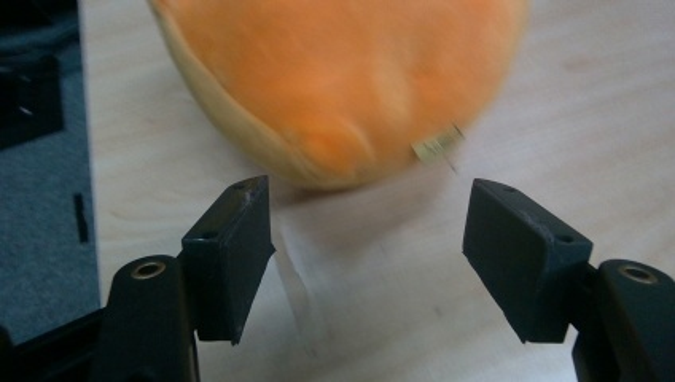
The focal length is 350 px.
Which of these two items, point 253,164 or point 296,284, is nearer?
point 296,284

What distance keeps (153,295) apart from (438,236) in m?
0.13

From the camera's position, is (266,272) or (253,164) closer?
(266,272)

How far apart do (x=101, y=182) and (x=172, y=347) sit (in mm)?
166

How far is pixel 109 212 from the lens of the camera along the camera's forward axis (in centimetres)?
17.3

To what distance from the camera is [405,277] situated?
15.2 cm

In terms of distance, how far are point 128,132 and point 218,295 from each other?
0.532 feet

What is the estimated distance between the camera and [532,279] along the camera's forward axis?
0.08 metres

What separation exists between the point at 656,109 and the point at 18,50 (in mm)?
1568

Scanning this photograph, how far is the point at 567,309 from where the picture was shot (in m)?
0.07

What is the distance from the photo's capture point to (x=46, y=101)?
3.305ft

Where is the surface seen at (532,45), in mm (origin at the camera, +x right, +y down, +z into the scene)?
(121, -90, 212)

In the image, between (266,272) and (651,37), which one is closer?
(266,272)

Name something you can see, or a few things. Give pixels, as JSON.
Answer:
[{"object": "plush", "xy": [343, 78]}]

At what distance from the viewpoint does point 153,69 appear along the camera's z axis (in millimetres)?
215

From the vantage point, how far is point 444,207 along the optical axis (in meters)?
0.17

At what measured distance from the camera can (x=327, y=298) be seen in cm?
15.0

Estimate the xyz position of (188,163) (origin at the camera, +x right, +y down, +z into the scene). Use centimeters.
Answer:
(-7.9, -1.5, 18.3)
